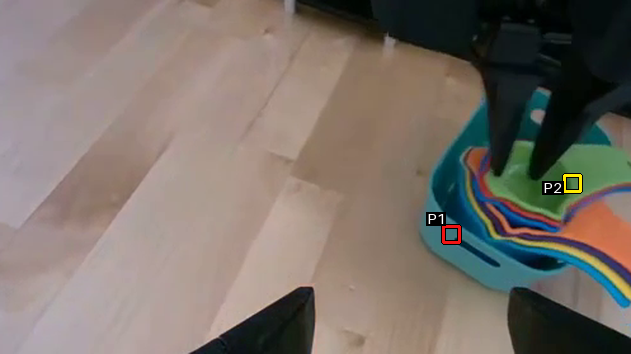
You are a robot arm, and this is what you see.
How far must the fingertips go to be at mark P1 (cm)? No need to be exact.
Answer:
Close to 17 centimeters.
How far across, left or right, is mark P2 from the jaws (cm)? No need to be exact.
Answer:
About 12 centimeters right, I think.
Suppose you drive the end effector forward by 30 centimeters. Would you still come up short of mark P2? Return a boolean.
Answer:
false
